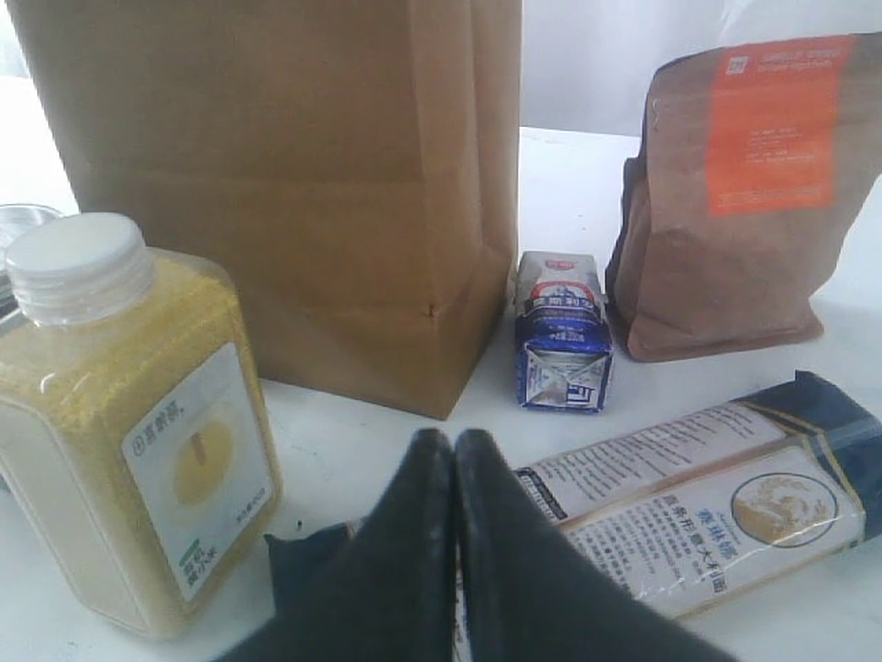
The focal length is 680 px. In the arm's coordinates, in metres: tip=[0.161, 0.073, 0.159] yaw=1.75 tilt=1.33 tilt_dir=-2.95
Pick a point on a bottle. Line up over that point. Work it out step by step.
Bottle: pixel (131, 415)
Going straight down, the gripper lands: below the picture
Error right in the picture ≈ -0.101 m
Error up in the picture ≈ 0.083 m
Picture right, in the arm's axes = (cos(yaw), sin(yaw)) = (cos(1.75), sin(1.75)) = (-0.178, 0.984)
Picture up, in the arm's axes = (-sin(yaw), cos(yaw)) = (-0.984, -0.178)
Move = error right · picture right + error up · picture up = -0.101 · (-0.178, 0.984) + 0.083 · (-0.984, -0.178) = (-0.064, -0.114) m
Target = tip + move = (0.161, 0.073) + (-0.064, -0.114) = (0.097, -0.041) m
Length of the move = √((-0.064)² + (-0.114)²) = 0.131 m
Lined up before the move (within 0.02 m)? 0.131 ≥ 0.02, so no
